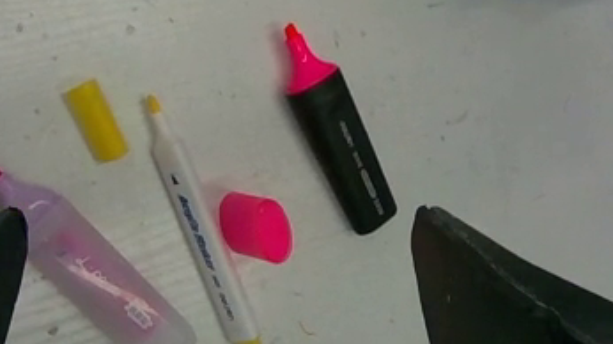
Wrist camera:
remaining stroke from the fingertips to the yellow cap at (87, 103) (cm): 9
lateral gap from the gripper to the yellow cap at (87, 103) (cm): left 6
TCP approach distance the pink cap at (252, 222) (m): 0.06
